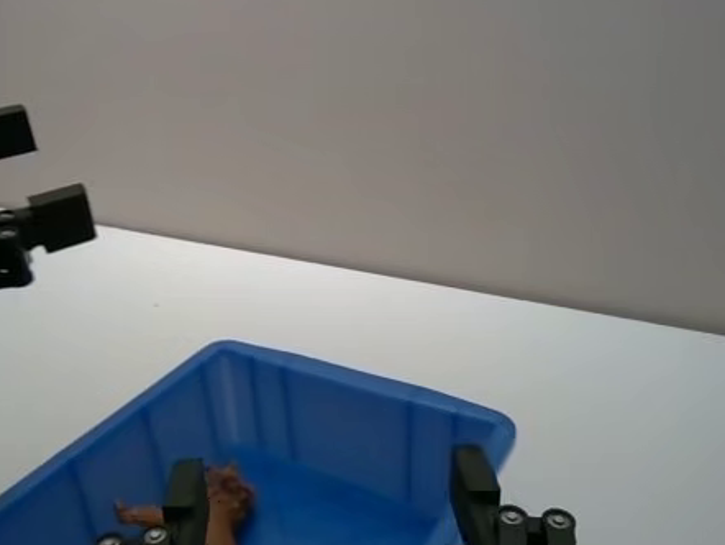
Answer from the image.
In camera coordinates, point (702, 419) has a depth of 41 cm.
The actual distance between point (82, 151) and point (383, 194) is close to 39 cm.
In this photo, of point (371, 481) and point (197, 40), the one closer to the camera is point (371, 481).
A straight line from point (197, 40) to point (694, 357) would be 50 cm long.
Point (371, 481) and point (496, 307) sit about 24 cm from each other.
